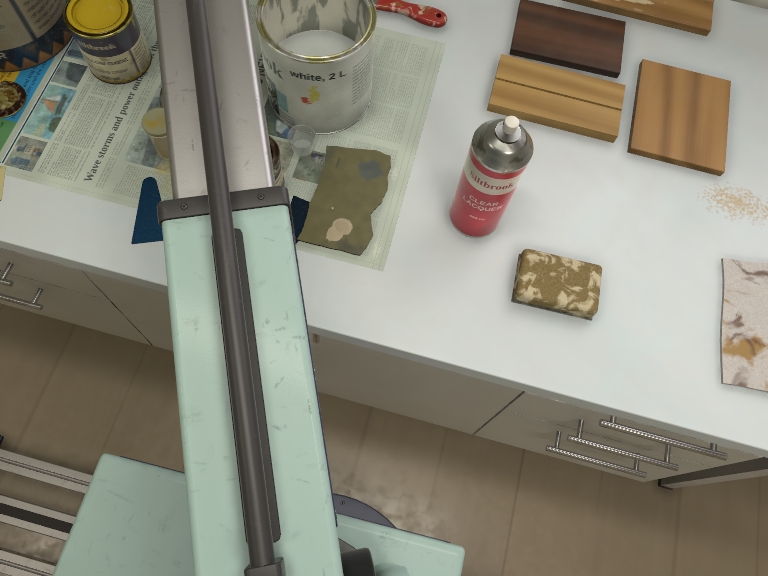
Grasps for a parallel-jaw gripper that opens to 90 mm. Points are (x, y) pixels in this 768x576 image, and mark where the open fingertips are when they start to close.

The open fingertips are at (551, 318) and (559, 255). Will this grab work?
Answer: Yes

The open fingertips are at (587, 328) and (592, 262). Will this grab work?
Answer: No

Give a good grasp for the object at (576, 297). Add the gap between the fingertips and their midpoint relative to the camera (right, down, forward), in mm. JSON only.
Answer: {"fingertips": [[562, 322], [568, 256]], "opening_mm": 89, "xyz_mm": [224, 1, 785]}

